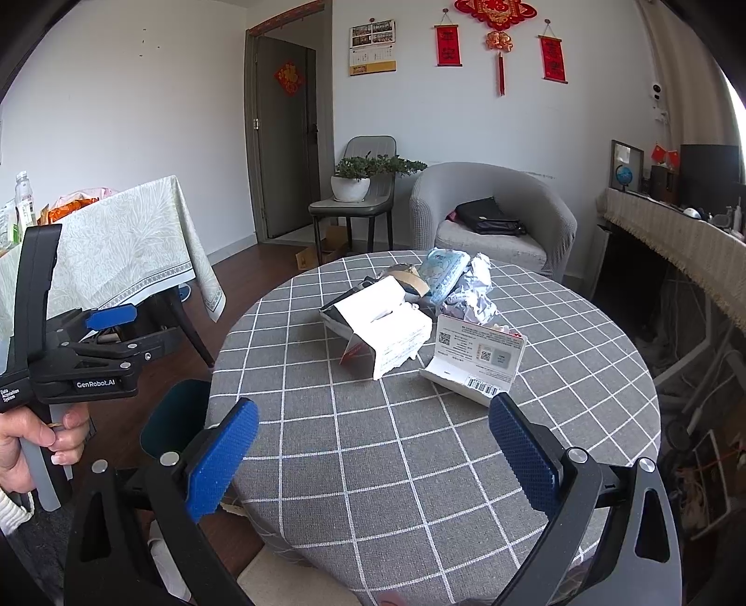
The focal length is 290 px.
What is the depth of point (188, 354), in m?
1.078
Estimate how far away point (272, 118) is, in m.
2.033
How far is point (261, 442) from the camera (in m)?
0.179
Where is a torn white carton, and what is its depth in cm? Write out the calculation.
Location: (475, 361)
Opposite edges: (460, 394), (484, 326)
Span in pixels = √((484 − 460)² + (394 − 326)²) = 72 px
Real span ≈ 5.6 cm
Depth = focal length × real span / span in pixels = 290 × 5.6 / 72 = 22.6 cm
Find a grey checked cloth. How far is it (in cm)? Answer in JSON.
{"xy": [387, 485], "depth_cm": 15.3}
